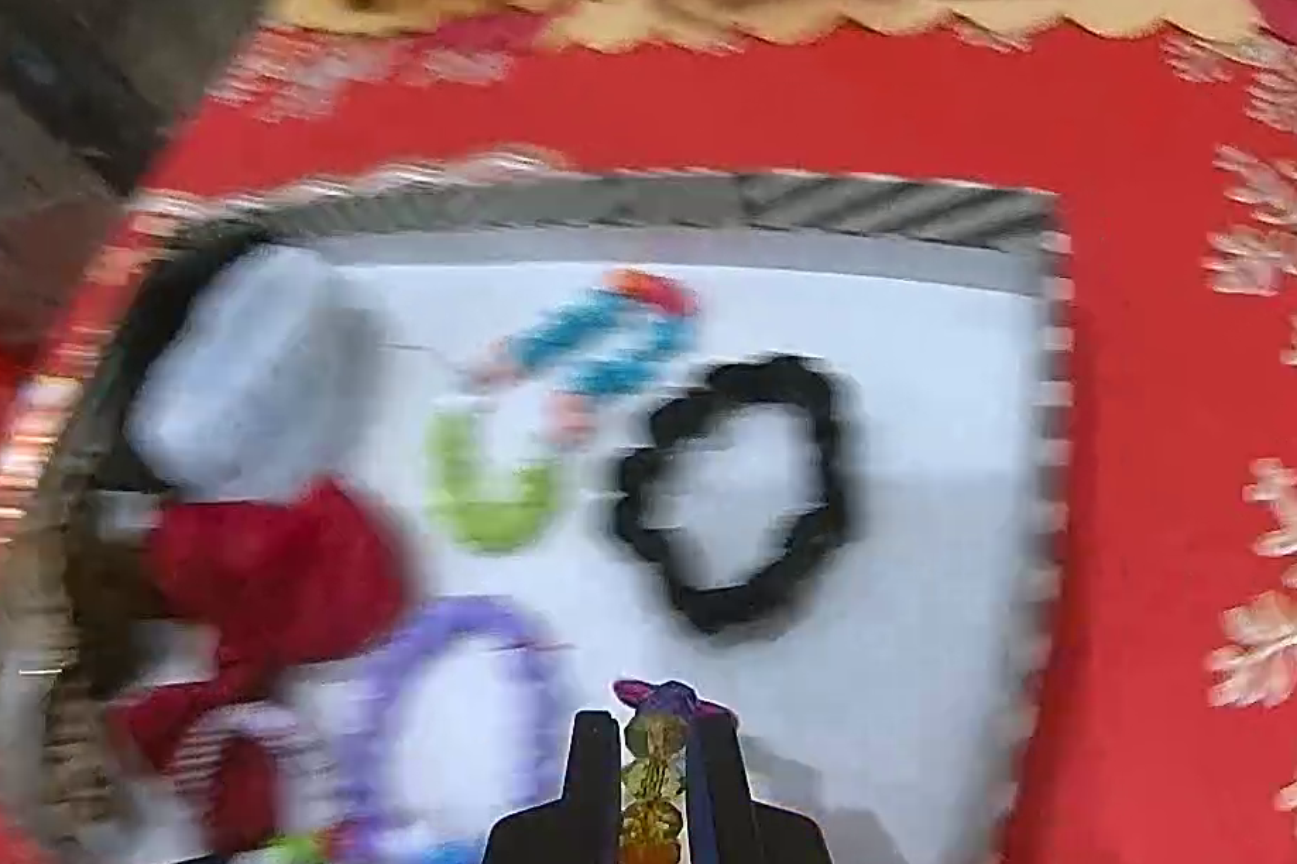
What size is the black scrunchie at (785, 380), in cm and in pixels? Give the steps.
Actual span ≈ 5.4 cm
Edge pixels: (651, 565), (839, 416)
Span in the image = √((839 - 651)² + (565 - 416)²) = 240 px
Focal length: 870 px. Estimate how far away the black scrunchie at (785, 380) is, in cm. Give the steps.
Distance from the camera = focal length · actual span / span in the image = 870 · 5.4 / 240 = 19.6 cm
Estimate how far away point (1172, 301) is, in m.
0.189
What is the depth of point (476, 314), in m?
0.262
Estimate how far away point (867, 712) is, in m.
0.174
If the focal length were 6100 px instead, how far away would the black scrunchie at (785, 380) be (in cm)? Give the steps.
Distance from the camera = focal length · actual span / span in the image = 6100 · 5.4 / 240 = 137.2 cm
